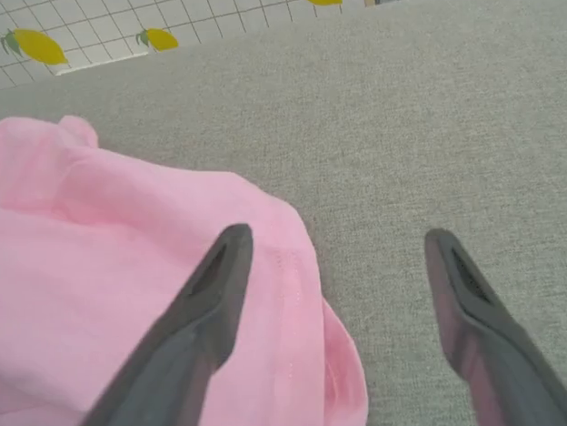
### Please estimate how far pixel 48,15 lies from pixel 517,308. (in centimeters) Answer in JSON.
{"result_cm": 100.4}

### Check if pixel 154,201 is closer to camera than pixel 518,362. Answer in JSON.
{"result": false}

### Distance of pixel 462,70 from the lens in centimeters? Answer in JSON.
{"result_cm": 26.9}

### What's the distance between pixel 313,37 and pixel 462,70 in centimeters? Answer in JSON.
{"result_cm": 13.4}

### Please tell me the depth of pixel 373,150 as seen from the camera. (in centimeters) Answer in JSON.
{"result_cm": 24.1}

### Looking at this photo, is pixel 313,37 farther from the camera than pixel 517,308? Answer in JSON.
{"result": true}

